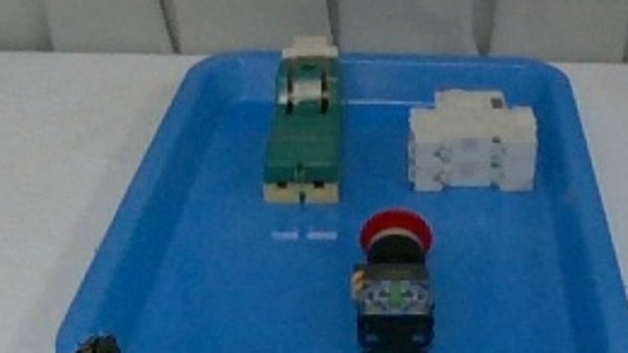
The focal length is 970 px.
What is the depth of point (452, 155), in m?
0.584
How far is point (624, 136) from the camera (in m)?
0.657
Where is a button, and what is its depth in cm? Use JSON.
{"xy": [397, 288], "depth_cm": 46.5}
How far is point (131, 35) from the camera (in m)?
0.733
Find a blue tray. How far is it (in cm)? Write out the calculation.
Pixel: (201, 257)
Opposite edges: (115, 223), (610, 237)
Apparent span = sqrt((610 - 115)**2 + (237 - 223)**2) = 495 px
Real span ~ 26.1 cm
Depth = focal length * real span / apparent span = 970 * 26.1 / 495 = 51.1 cm
